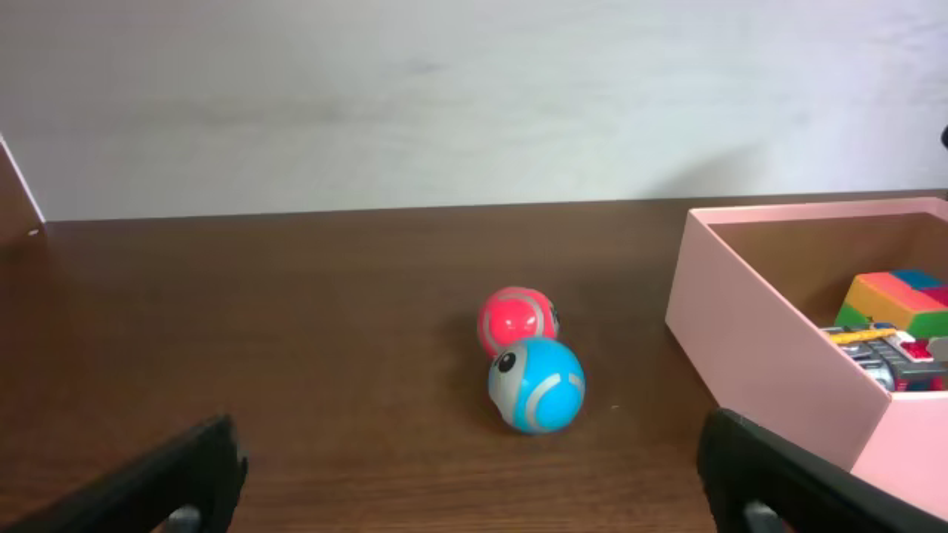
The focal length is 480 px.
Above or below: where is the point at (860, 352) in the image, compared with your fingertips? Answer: above
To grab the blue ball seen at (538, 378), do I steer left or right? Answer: right
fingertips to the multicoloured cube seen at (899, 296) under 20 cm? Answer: no
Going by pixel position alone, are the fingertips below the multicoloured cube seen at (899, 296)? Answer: yes
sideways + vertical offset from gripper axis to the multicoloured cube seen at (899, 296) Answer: 30.0 cm right and 9.4 cm down
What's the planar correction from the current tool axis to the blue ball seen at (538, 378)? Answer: 3.7 cm right and 10.6 cm down
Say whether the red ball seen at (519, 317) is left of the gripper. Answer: no
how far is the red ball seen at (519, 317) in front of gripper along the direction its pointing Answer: approximately 20.9 cm
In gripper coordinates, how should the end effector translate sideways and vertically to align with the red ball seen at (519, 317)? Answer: 3.0 cm right and 10.3 cm down
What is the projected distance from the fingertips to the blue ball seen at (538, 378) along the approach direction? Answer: approximately 14.9 cm
